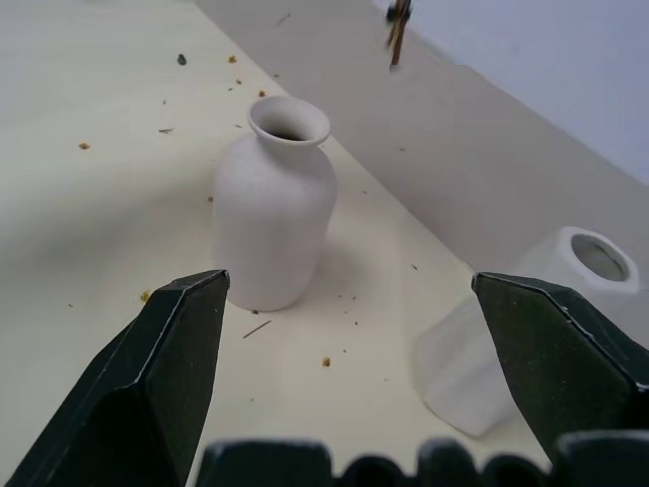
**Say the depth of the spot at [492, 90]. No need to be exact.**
Estimated at 27 in.

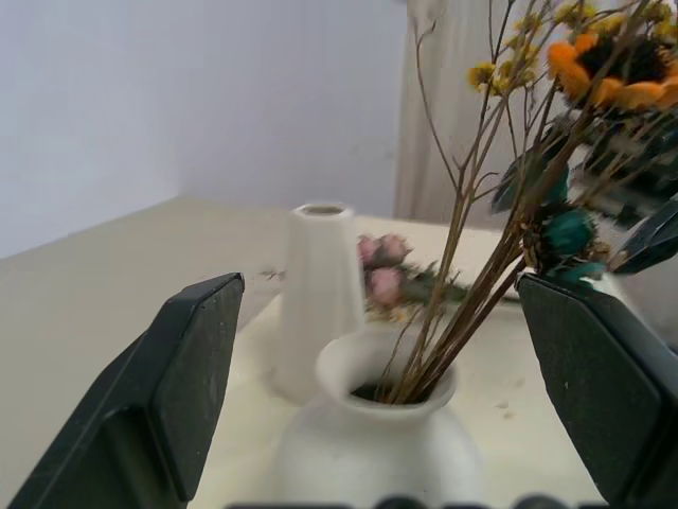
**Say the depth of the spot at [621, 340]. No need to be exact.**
Estimated at 3 in.

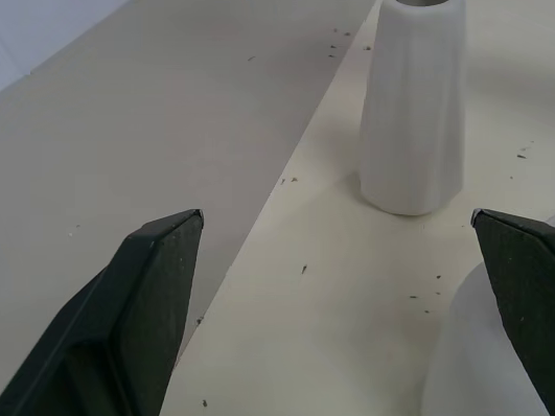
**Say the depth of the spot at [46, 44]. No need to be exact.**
Estimated at 22 in.

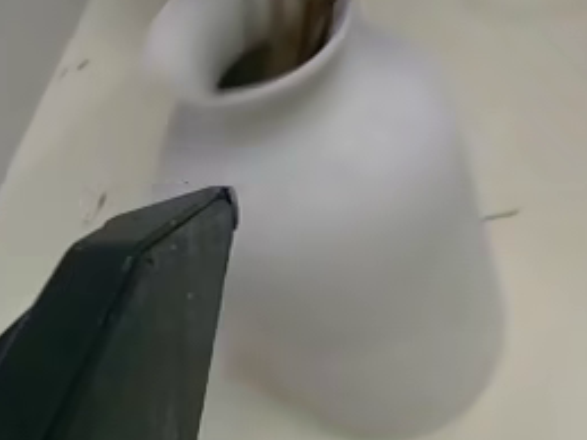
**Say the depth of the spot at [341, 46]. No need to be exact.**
Estimated at 7 in.

